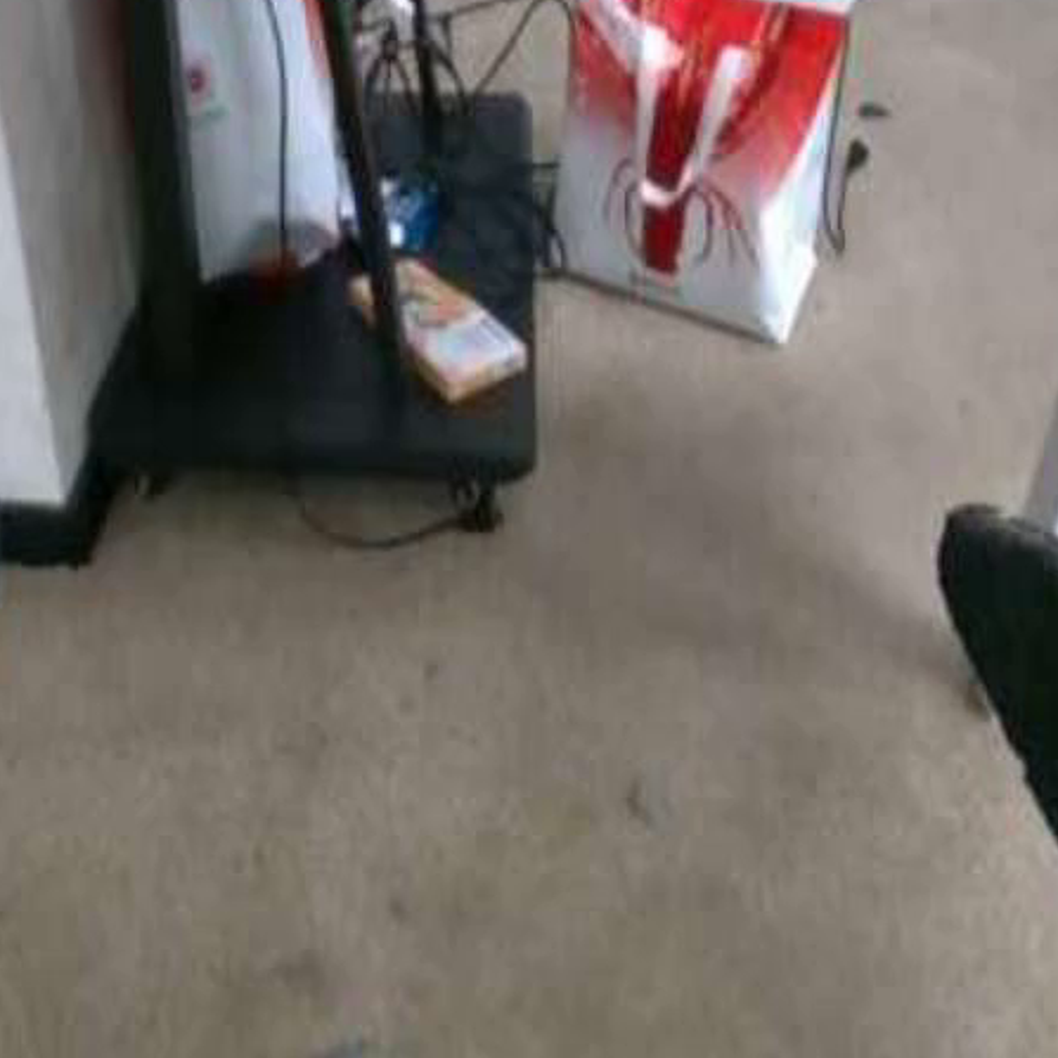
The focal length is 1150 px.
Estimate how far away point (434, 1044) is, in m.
0.73
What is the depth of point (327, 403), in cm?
107.6
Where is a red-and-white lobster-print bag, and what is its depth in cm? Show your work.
Position in the image: (713, 29)
Edge pixels: (569, 106), (829, 145)
Apparent span = sqrt((829 - 569)**2 + (145 - 106)**2) = 263 px
True span ~ 27.7 cm
Distance = focal length * true span / apparent span = 1150 * 27.7 / 263 = 121.1 cm
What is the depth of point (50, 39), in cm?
94.4
